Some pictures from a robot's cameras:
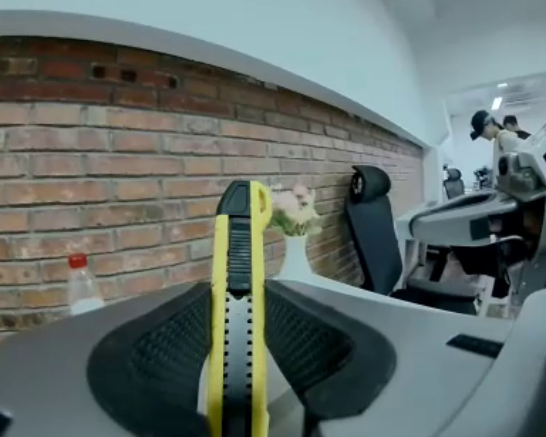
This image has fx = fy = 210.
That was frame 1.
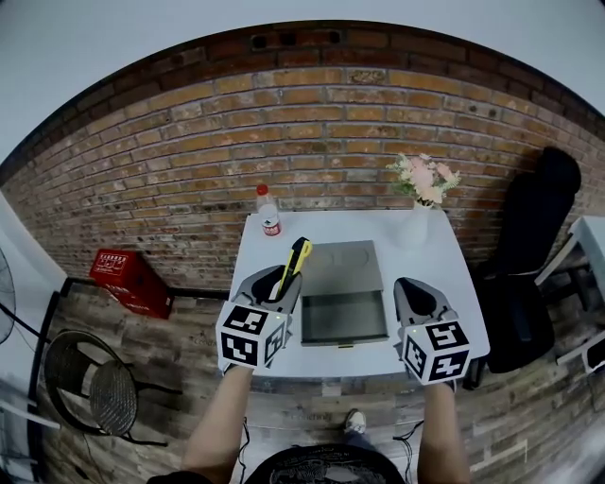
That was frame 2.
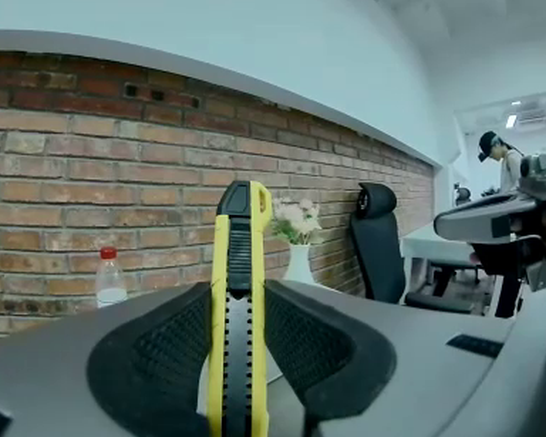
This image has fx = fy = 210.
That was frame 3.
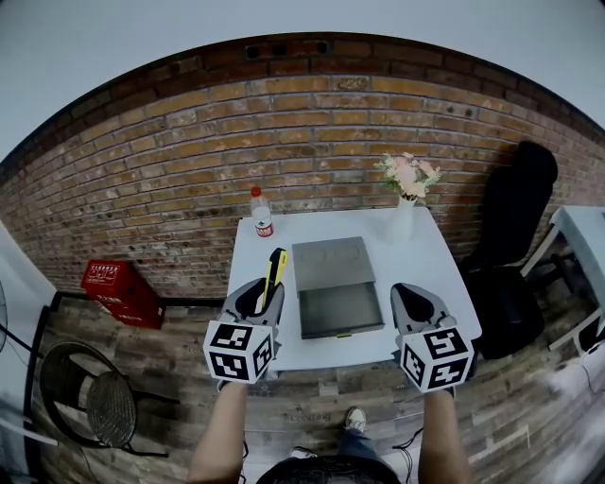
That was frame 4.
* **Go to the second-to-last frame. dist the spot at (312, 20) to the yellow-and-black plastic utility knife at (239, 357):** 42 inches
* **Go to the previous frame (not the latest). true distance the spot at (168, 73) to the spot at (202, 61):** 6 inches
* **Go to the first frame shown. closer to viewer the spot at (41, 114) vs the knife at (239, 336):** the knife at (239, 336)
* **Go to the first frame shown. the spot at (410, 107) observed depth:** 63 inches
